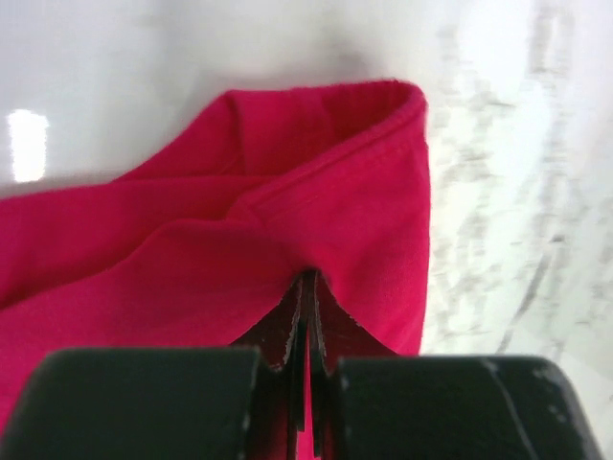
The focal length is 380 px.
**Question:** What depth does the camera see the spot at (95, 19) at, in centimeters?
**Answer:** ~9.5 cm

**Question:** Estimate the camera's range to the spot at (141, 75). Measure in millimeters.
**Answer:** ~104 mm

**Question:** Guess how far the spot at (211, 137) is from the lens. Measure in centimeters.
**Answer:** ~12.4 cm

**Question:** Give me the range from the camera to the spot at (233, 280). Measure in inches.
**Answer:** ~5.9 in

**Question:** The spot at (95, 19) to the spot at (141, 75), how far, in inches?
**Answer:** ~0.6 in

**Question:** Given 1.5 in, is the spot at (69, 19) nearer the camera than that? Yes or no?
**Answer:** no

